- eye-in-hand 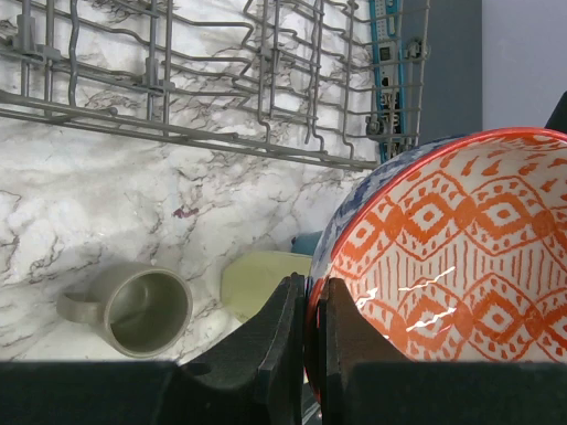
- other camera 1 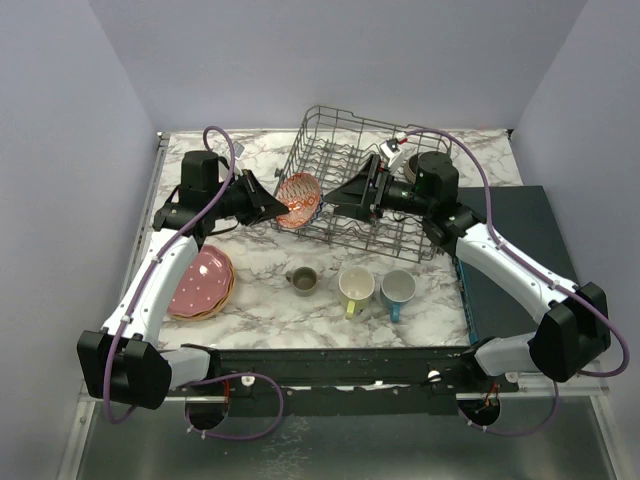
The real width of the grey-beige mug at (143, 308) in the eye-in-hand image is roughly 0.07 m.
